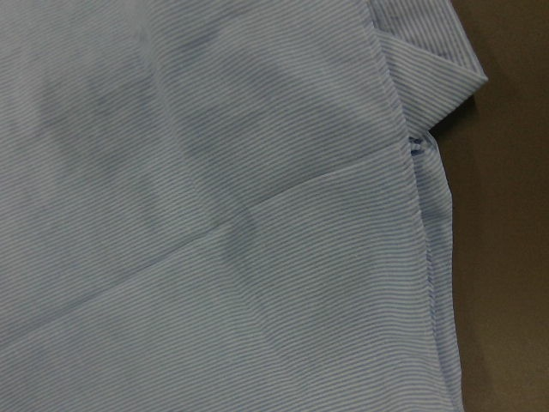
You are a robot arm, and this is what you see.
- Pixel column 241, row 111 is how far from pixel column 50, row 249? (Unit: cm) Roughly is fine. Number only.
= 16
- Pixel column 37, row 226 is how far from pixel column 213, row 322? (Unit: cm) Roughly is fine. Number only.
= 13
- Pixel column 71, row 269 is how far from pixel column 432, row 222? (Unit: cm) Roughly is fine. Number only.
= 23
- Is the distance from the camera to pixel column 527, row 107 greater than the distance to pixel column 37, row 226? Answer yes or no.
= no
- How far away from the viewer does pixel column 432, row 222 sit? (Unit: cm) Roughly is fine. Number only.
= 23
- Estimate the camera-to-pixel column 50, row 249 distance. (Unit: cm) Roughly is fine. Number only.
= 26
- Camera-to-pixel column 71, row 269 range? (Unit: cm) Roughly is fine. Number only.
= 26
